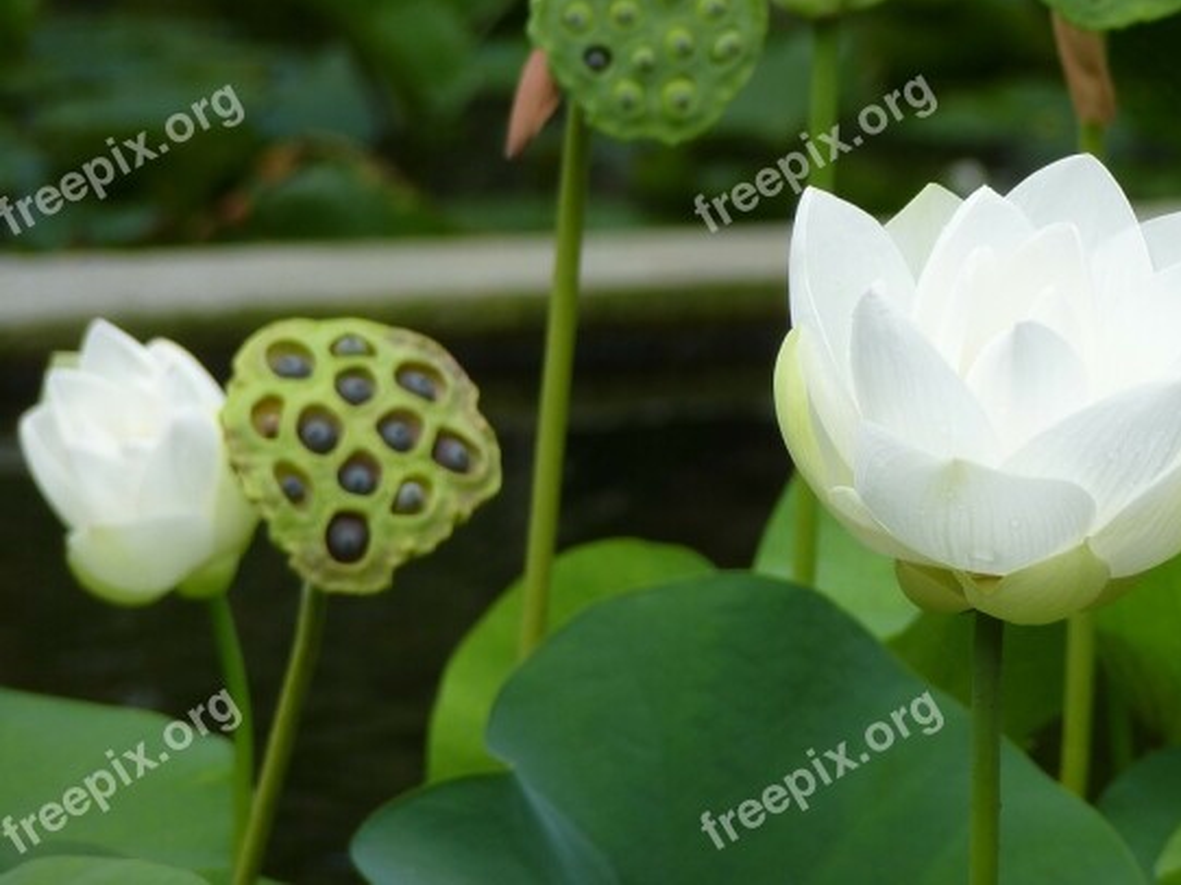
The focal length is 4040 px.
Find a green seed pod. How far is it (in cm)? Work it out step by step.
Location: (356, 445)
Opposite edges: (256, 332), (441, 541)
Apparent span = √((441 − 256)² + (541 − 332)²) = 279 px
Actual span ≈ 9.9 cm
Depth = focal length × actual span / apparent span = 4040 × 9.9 / 279 = 143.4 cm
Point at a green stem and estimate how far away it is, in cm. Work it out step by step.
Location: (816, 179)
Opposite edges: (802, 585), (829, 18)
Apparent span = √((829 − 802)² + (585 − 18)²) = 568 px
Actual span ≈ 22.6 cm
Depth = focal length × actual span / apparent span = 4040 × 22.6 / 568 = 160.7 cm
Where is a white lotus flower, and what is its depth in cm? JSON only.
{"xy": [1016, 384], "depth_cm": 127.4}
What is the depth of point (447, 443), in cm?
143.1
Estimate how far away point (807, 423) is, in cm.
131.0
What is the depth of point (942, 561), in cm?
127.7
